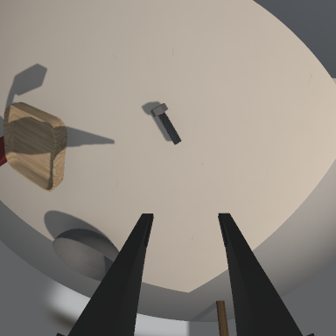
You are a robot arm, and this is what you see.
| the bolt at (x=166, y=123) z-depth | 20.5 cm. |
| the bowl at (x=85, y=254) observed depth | 36.5 cm. |
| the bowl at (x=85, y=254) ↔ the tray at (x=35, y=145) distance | 30.4 cm. |
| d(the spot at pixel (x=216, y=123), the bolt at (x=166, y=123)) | 6.9 cm. |
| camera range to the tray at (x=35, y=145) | 24.7 cm. |
